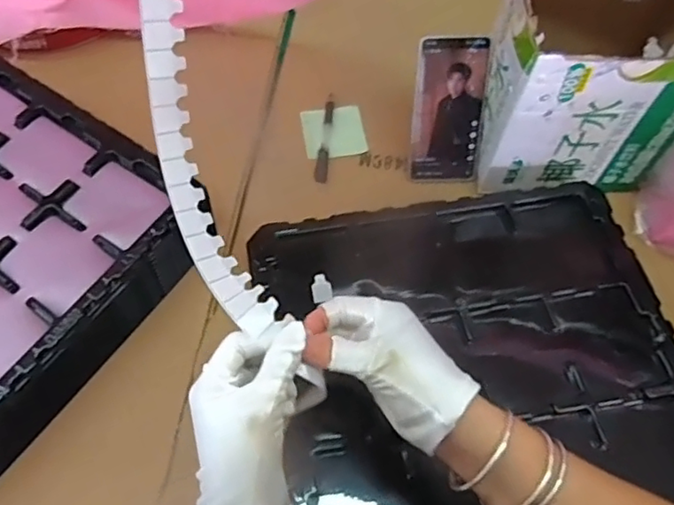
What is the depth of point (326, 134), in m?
0.743
